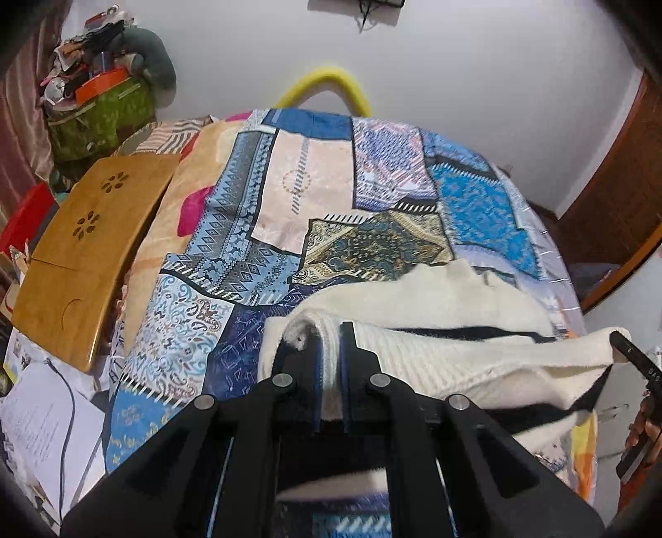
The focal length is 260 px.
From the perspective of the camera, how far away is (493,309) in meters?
0.251

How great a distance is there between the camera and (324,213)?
442 mm

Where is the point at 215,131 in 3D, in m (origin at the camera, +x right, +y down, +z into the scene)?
(-0.260, -0.301, 0.467)

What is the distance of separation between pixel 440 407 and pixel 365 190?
431 millimetres

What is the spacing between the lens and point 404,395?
0.216 ft

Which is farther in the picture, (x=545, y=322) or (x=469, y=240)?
(x=469, y=240)

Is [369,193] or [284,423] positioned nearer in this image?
[284,423]

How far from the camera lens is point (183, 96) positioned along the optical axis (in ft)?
3.249

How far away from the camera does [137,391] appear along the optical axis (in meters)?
0.182

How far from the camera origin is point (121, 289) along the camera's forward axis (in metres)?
0.321

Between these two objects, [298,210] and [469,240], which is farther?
[298,210]

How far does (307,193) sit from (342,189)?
6.4 centimetres

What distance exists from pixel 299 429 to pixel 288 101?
1.378 m

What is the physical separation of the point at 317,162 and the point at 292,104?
92.7 cm

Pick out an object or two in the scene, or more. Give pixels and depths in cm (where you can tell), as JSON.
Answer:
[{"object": "wooden lap tray", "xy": [83, 257]}, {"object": "patchwork bedspread", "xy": [290, 199], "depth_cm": 43.7}]

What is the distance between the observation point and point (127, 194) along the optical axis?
0.396 m

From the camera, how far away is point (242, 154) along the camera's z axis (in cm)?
43.1

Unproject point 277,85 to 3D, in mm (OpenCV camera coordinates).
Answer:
(-273, -919, 1029)
